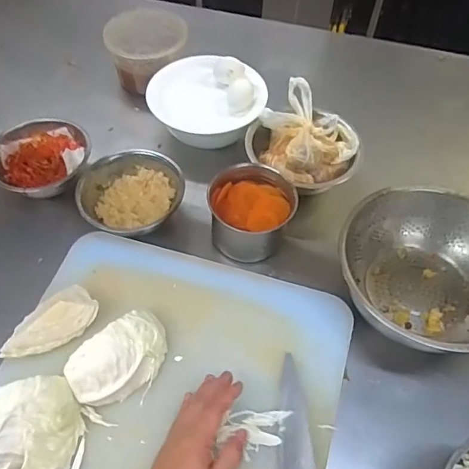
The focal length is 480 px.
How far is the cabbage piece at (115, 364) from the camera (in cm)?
54.4
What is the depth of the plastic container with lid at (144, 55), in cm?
88.9
